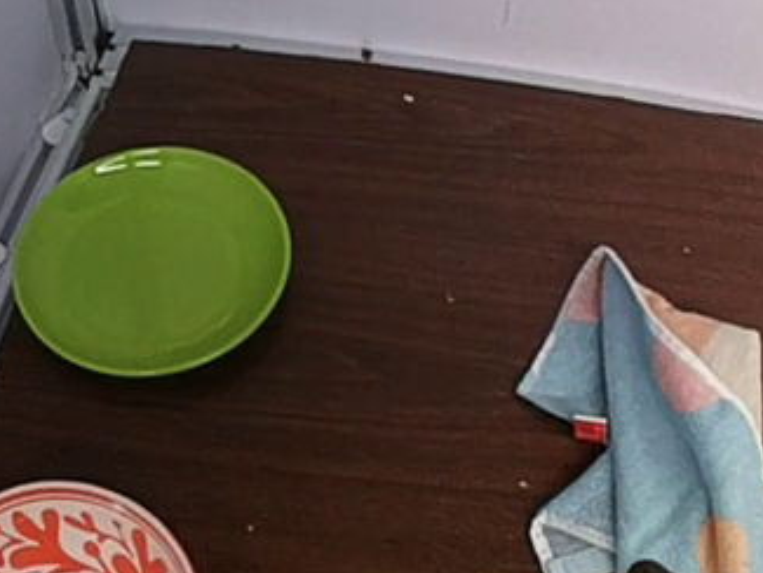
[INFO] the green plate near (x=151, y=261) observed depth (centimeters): 43
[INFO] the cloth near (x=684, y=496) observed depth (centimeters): 31
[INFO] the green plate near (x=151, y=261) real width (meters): 0.15
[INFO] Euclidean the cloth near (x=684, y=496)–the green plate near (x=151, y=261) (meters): 0.30
